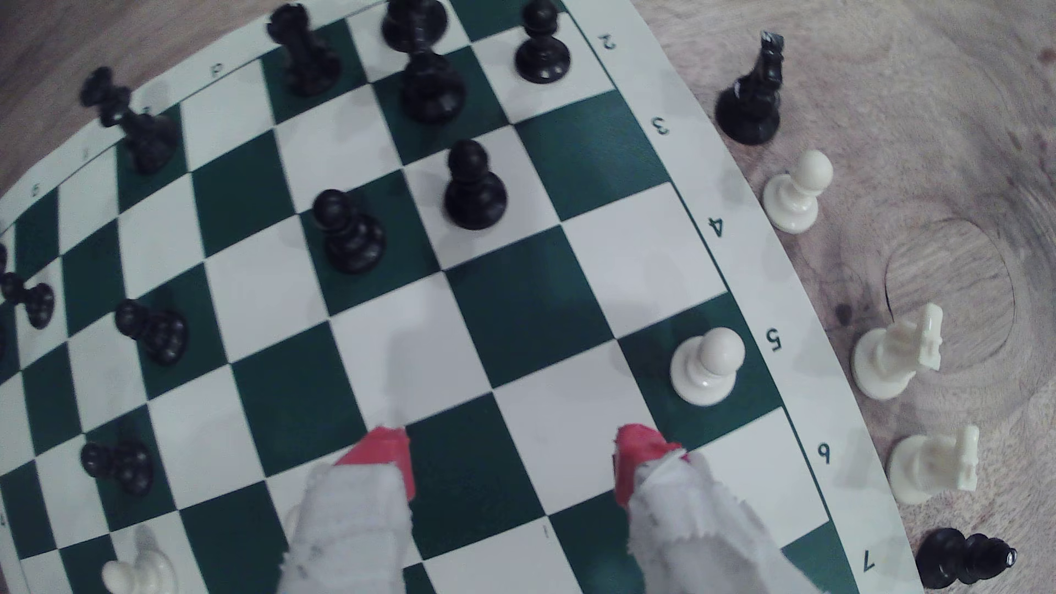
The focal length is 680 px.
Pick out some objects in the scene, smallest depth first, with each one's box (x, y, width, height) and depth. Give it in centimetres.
black chess pawn: [916, 528, 101, 61], 15.9 cm
black chess pawn: [80, 440, 73, 57], 16.6 cm
white chess pawn: [888, 425, 91, 79], 16.7 cm
white chess pawn: [670, 327, 75, 78], 17.1 cm
white chess pawn: [851, 303, 92, 97], 17.7 cm
black chess pawn: [114, 299, 74, 67], 17.9 cm
black chess pawn: [0, 272, 54, 57], 18.5 cm
black chess pawn: [312, 189, 74, 85], 18.8 cm
black chess pawn: [444, 140, 64, 90], 19.0 cm
white chess pawn: [763, 150, 71, 84], 19.3 cm
green white chessboard: [0, 0, 921, 594], 19.5 cm
black chess pawn: [401, 47, 65, 77], 19.6 cm
black chess pawn: [715, 31, 69, 114], 19.7 cm
black chess pawn: [80, 67, 100, 108], 19.8 cm
black chess pawn: [266, 4, 75, 93], 20.3 cm
black chess pawn: [515, 0, 56, 84], 20.5 cm

